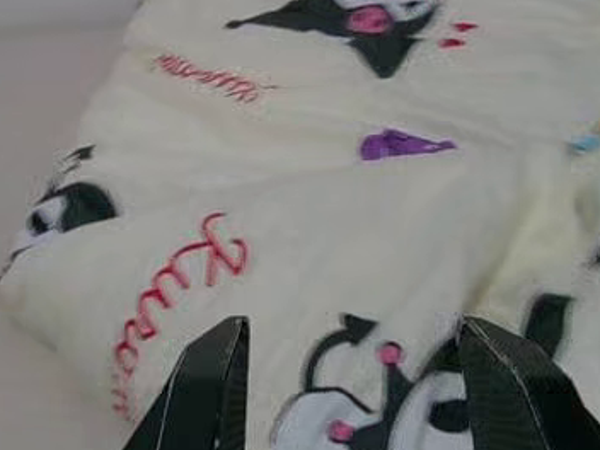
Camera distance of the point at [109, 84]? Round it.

28 in.

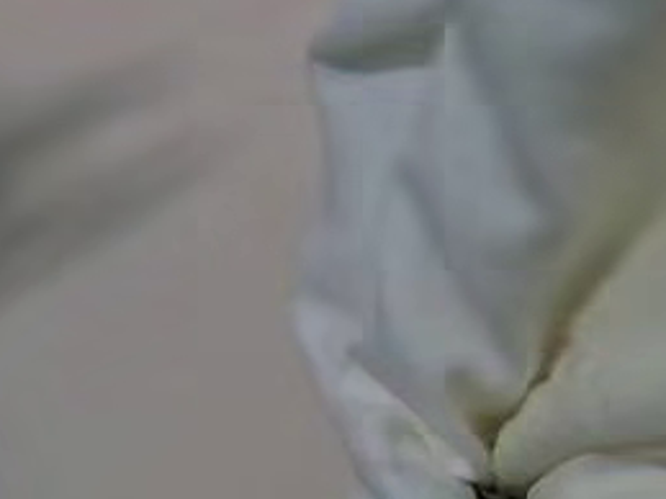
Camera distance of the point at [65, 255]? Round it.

14 in.

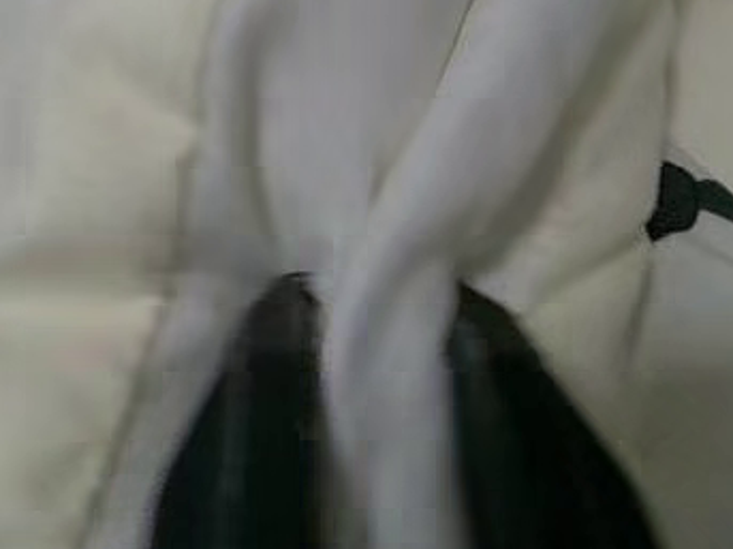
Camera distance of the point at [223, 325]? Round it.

4 in.

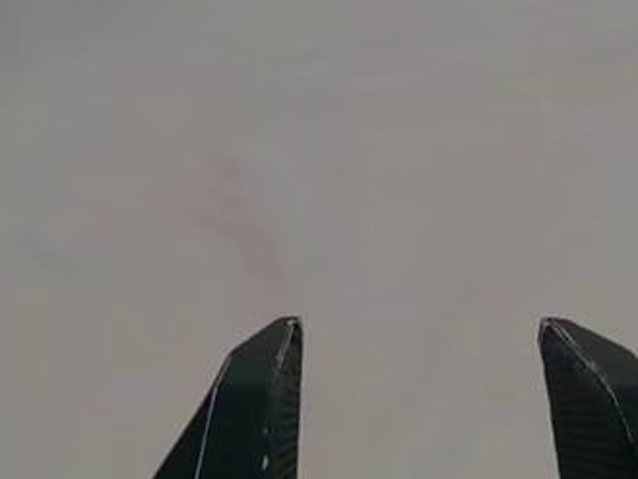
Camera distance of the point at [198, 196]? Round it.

20 in.

